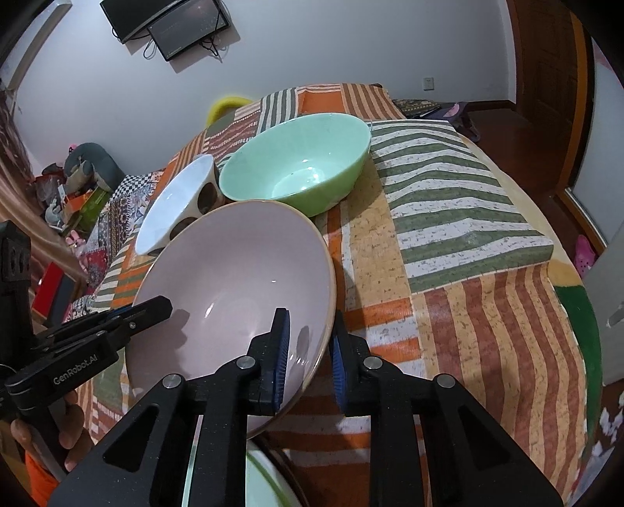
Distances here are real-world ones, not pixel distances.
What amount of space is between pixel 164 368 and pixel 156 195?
63.6cm

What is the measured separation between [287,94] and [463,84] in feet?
4.967

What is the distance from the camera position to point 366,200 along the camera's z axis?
7.69 inches

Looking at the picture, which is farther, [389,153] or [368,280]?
[389,153]

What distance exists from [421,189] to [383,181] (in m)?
0.037

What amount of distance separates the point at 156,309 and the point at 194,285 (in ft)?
0.134

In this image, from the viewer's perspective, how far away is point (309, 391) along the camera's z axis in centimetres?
12.8

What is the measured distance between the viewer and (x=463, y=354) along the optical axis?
10.3 centimetres

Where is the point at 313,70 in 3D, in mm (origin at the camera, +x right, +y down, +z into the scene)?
(45, -1072, 1064)

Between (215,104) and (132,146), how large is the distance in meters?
0.671

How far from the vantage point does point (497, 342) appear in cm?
9.7

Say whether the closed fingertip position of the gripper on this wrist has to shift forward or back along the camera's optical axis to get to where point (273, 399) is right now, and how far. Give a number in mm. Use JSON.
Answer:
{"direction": "back", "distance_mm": 64}

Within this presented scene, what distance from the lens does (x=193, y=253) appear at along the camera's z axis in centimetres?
18.5

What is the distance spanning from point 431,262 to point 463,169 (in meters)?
0.118

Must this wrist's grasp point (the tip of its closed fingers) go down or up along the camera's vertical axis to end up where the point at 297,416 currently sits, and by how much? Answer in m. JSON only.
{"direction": "down", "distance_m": 0.057}

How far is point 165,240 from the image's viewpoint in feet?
0.658

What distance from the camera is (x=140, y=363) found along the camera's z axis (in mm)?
127

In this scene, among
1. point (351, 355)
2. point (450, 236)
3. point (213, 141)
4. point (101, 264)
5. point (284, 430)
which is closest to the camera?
point (351, 355)

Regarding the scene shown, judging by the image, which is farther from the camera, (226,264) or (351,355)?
(226,264)

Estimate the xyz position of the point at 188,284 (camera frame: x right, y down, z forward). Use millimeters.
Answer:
(-97, 21, 182)

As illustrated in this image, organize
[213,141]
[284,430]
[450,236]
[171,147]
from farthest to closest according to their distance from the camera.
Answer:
[171,147] → [213,141] → [450,236] → [284,430]

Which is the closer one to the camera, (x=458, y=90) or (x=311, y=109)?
(x=311, y=109)

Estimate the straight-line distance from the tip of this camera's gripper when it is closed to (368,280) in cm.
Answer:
5.1

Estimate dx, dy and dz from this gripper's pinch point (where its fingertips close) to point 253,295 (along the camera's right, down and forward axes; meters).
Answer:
(-0.039, -0.011, 0.042)

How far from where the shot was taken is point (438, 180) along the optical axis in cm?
17.6

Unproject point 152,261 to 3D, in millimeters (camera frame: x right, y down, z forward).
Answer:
(-217, 2, 294)

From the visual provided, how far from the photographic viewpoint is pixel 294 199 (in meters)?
0.169
